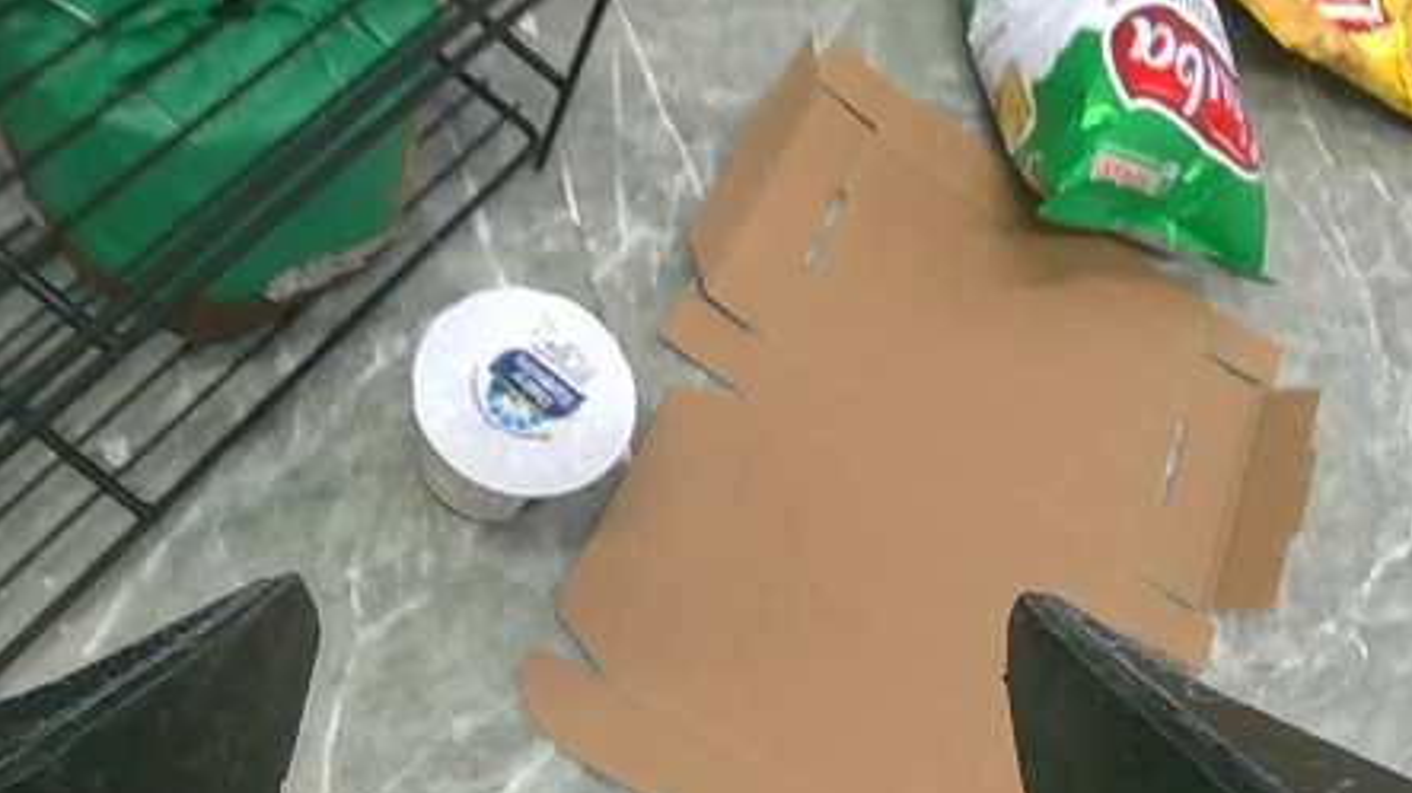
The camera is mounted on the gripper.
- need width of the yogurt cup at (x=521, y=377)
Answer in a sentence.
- The yogurt cup at (x=521, y=377) measures 7.2 centimeters across.
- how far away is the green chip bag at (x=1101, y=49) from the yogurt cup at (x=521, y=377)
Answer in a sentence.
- The straight-line distance between the yogurt cup at (x=521, y=377) and the green chip bag at (x=1101, y=49) is 29.0 centimeters.
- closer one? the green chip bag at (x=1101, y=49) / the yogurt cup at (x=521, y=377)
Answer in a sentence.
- In the depth comparison of the green chip bag at (x=1101, y=49) and the yogurt cup at (x=521, y=377), the closer one is the yogurt cup.
